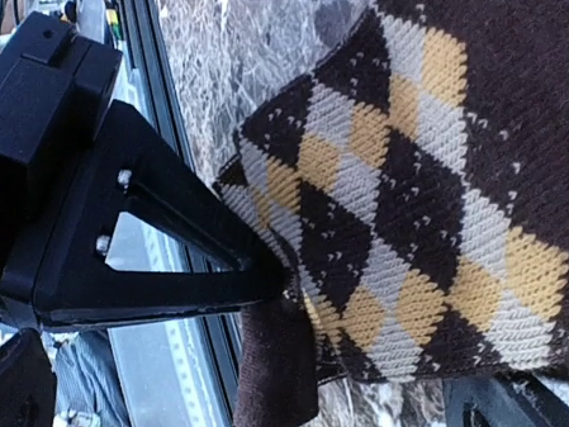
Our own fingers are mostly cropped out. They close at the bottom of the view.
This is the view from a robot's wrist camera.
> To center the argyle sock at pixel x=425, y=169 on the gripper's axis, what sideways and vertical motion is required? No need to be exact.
4 cm right / 5 cm up.
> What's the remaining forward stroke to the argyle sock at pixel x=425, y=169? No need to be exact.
Around 3 cm.
